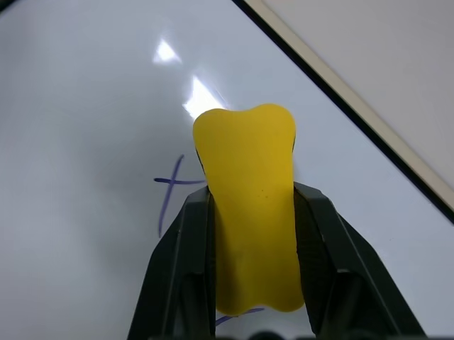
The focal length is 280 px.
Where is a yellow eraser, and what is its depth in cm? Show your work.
Position in the image: (245, 146)
Edge pixels: (243, 111), (256, 304)
Apparent size = sqrt((256 - 243)^2 + (304 - 111)^2) = 193 px
True size: about 6.2 cm
Depth = focal length * true size / apparent size = 280 * 6.2 / 193 = 9.0 cm
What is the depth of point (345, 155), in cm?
13.3
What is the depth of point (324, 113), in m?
0.137
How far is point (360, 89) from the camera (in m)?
0.142
